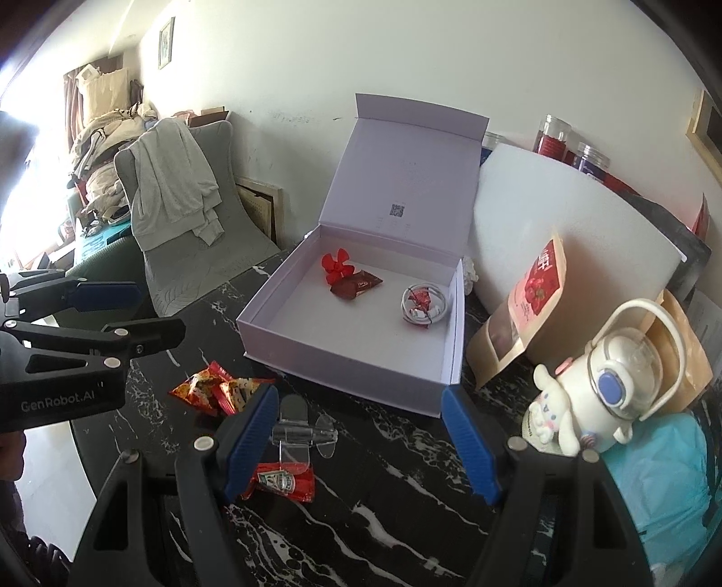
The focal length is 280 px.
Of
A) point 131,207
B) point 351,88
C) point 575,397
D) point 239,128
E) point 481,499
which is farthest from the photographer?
point 239,128

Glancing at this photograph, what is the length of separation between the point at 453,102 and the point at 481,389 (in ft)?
1.780

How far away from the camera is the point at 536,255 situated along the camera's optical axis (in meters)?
0.286

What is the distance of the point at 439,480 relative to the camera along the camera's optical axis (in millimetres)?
217

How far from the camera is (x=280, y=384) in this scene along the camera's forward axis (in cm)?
27.7

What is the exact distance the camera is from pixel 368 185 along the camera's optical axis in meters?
0.399

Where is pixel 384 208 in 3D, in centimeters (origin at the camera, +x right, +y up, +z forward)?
(3.8, 15.5, 39.4)

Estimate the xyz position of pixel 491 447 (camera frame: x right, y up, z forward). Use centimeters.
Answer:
(3.7, -3.8, 6.5)

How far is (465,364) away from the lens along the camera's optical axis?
1.040ft

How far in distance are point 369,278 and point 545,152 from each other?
38.6cm

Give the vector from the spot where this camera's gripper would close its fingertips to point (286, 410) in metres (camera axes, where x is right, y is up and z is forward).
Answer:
(-0.067, -0.052, 0.106)

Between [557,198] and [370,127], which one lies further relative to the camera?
[370,127]

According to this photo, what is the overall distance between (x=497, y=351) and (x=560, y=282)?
0.105m

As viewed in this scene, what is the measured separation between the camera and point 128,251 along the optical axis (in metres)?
0.692

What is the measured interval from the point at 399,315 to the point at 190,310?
0.942 feet

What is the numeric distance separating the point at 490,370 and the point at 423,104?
407mm

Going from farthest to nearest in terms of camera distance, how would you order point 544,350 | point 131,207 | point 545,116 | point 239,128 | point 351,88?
1. point 239,128
2. point 131,207
3. point 351,88
4. point 545,116
5. point 544,350

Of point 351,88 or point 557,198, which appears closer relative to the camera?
point 557,198

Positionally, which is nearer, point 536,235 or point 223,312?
point 536,235

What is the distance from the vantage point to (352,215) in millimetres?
400

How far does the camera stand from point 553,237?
24.3 centimetres

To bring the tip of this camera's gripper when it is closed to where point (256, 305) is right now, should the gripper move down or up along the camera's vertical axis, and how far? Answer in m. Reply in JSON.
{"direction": "up", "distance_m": 0.044}

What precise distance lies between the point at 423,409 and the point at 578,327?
8.54 inches

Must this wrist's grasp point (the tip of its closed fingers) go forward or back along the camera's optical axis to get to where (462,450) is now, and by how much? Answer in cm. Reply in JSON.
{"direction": "back", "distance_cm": 5.0}

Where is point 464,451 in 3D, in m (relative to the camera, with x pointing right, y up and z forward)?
(0.034, -0.045, 0.077)

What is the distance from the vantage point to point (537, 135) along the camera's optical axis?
1.192 feet

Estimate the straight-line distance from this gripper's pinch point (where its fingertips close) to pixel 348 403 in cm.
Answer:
15.2
